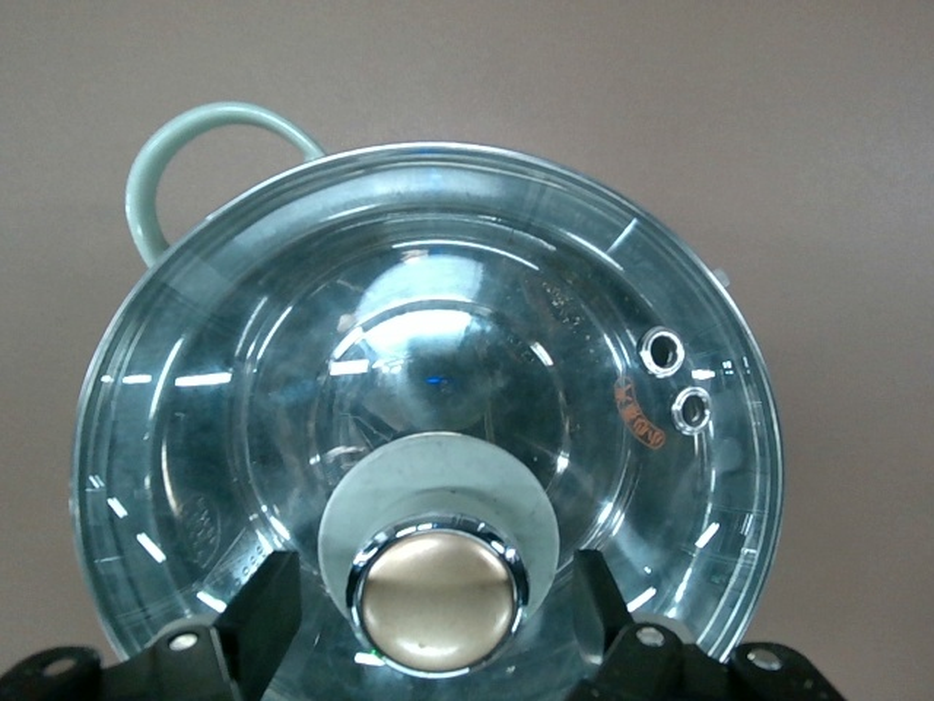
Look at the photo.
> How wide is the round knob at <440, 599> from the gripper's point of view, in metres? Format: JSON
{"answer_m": 0.038}
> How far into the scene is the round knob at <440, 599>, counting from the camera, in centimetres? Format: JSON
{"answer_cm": 13.9}
